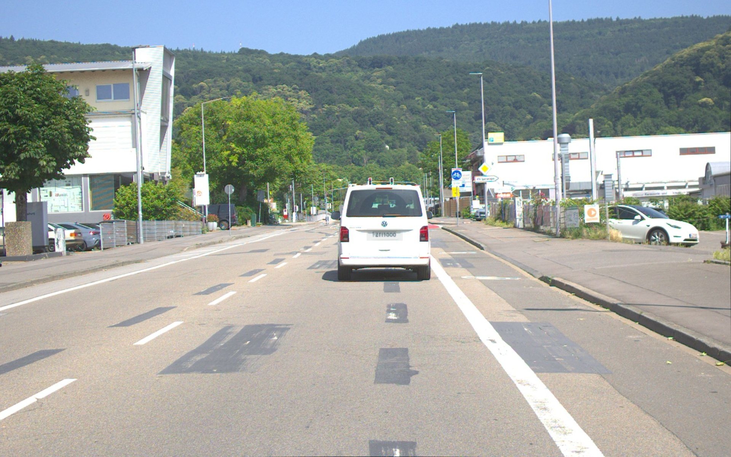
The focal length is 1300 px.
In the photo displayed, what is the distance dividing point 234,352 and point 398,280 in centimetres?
1268

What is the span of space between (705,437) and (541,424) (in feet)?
3.62

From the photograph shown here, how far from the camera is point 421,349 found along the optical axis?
14.4 meters

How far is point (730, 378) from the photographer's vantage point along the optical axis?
451 inches

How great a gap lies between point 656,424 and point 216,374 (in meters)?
4.41

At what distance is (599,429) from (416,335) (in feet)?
22.1

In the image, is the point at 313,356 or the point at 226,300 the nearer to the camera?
the point at 313,356

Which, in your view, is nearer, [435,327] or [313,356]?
[313,356]

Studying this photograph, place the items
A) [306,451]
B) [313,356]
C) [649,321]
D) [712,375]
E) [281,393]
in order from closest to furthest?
[306,451] → [281,393] → [712,375] → [313,356] → [649,321]

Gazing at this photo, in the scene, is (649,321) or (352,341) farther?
(649,321)

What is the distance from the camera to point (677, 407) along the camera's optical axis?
991 cm

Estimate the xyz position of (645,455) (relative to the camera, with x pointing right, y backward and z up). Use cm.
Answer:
(172, -795, -140)

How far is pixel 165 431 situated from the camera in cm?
902

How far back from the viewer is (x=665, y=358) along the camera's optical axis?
42.7 feet

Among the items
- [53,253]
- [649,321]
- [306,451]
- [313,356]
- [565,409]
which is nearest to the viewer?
[306,451]

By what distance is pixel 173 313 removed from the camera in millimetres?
19769

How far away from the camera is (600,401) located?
10161mm

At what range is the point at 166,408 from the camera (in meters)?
9.99

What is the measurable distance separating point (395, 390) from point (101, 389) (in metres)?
2.57

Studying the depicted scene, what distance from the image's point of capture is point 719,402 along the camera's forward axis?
33.3 feet

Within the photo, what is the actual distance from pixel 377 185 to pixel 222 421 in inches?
659

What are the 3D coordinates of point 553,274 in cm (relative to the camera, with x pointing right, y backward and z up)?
(408, -2796, -108)

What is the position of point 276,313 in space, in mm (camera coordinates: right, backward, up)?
(-1268, -19006, -1299)
